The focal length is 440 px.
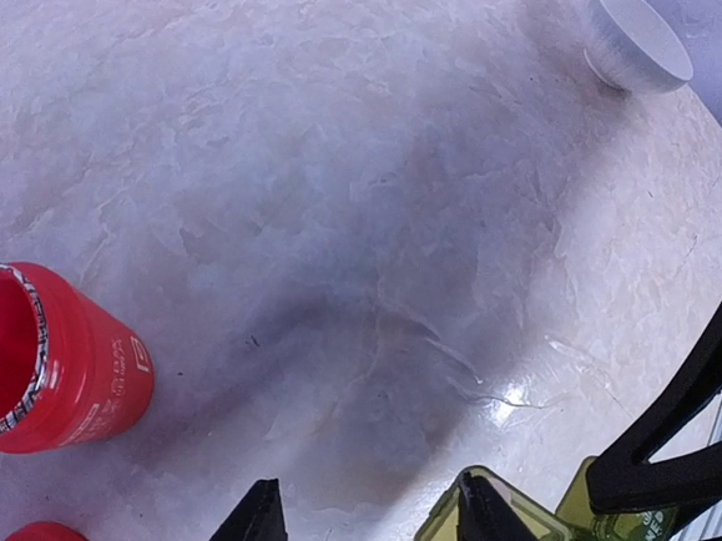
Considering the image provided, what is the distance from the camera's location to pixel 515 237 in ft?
0.817

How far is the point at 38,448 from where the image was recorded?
0.086m

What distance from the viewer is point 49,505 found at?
5.64 inches

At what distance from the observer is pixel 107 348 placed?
0.113 metres

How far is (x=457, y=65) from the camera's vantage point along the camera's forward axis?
283mm

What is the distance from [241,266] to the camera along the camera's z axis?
7.94 inches

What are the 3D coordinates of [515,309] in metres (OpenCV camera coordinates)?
(0.086, 0.022, 0.234)

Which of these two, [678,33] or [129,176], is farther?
[678,33]

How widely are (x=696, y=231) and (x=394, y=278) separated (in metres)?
0.301

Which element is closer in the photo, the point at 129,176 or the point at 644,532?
the point at 644,532

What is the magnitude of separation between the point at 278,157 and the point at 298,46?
86mm

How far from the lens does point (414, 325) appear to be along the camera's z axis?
216 mm

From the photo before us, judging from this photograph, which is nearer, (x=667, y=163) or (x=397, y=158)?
(x=397, y=158)

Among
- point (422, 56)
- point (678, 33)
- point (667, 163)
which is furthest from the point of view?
point (678, 33)

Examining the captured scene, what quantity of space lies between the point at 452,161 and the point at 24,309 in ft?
0.746

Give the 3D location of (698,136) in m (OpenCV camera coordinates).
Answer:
(0.373, -0.151, 0.372)

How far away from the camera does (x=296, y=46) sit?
0.251 metres

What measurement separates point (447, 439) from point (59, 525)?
189 mm

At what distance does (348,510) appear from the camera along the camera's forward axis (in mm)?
180

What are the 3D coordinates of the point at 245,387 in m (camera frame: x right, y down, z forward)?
(-0.051, 0.051, 0.186)

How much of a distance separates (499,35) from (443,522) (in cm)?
34.4

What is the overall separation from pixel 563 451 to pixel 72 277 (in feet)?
0.890

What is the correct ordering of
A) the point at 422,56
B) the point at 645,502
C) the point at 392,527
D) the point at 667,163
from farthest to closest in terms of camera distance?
the point at 667,163
the point at 422,56
the point at 392,527
the point at 645,502
